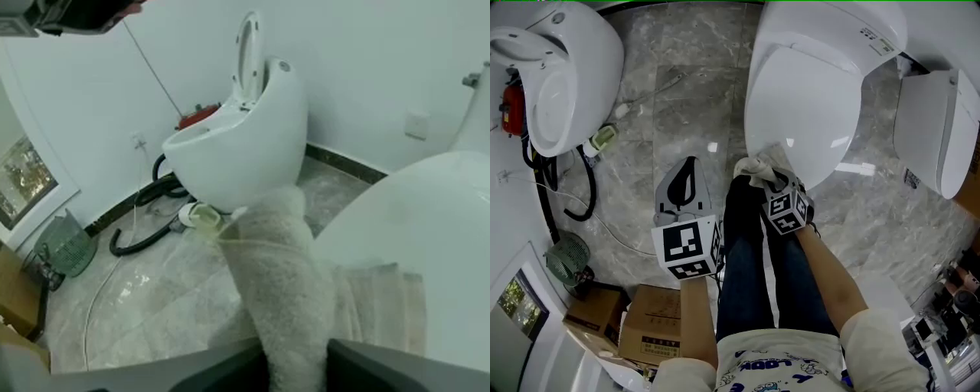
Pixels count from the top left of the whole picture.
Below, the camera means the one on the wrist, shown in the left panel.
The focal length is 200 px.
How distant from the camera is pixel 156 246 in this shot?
3.385ft

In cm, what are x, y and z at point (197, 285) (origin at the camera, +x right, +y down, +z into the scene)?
(-20.1, 34.3, 73.7)

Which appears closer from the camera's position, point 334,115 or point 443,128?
point 443,128

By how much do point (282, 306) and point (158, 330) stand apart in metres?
0.79

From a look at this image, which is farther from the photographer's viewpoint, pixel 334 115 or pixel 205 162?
pixel 334 115

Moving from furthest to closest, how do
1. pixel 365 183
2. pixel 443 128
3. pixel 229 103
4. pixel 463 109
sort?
pixel 229 103 → pixel 365 183 → pixel 443 128 → pixel 463 109

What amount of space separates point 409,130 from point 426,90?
177 millimetres

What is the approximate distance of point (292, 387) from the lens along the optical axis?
6.1 centimetres

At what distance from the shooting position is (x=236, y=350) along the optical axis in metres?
0.07

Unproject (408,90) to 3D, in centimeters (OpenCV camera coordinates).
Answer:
(57.3, -44.0, 55.7)

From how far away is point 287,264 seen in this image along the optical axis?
3.57 inches

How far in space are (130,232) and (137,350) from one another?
83.2 centimetres

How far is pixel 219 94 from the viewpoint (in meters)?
1.54

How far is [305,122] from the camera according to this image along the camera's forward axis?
899 mm

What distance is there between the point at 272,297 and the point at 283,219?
1.73 inches

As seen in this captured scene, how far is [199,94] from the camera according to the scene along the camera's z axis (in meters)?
1.50

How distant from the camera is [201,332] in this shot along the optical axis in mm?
571

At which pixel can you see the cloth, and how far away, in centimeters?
[282, 291], 8.5 centimeters
